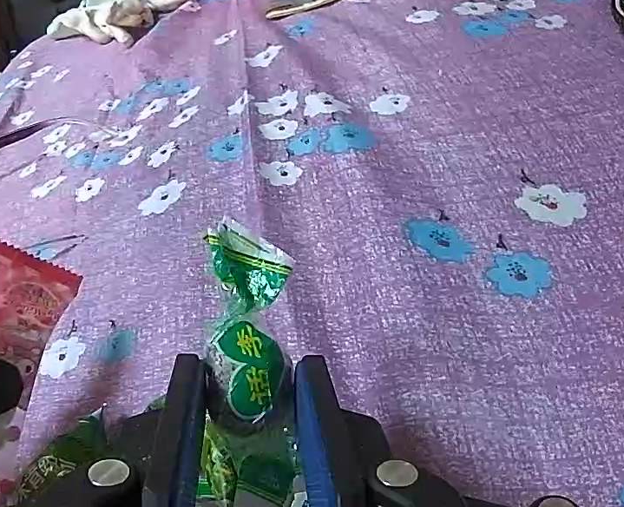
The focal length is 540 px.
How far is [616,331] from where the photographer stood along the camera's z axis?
15.2cm

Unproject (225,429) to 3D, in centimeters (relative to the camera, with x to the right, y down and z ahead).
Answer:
(-1.9, 4.0, 11.5)

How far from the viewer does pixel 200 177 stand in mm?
270

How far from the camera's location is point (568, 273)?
0.562 ft

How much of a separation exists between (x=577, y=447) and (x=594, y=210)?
92mm

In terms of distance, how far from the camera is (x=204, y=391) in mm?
112

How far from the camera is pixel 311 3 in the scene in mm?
384

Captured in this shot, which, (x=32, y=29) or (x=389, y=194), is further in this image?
(x=32, y=29)

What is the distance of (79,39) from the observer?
1.805 ft

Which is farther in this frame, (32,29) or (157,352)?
(32,29)

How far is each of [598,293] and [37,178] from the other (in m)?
0.35

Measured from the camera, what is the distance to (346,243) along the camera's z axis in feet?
0.68

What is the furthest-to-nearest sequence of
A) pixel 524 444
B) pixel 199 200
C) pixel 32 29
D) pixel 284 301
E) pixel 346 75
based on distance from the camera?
pixel 32 29, pixel 346 75, pixel 199 200, pixel 284 301, pixel 524 444

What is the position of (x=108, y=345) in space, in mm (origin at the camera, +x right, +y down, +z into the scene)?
(-87, 41, 216)

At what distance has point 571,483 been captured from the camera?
0.13m

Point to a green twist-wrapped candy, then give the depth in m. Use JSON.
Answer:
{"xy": [248, 327], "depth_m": 0.121}

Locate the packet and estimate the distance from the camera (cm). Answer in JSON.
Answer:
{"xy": [27, 310], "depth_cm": 18.0}

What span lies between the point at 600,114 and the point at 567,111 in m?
0.02

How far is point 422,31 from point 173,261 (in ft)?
0.68
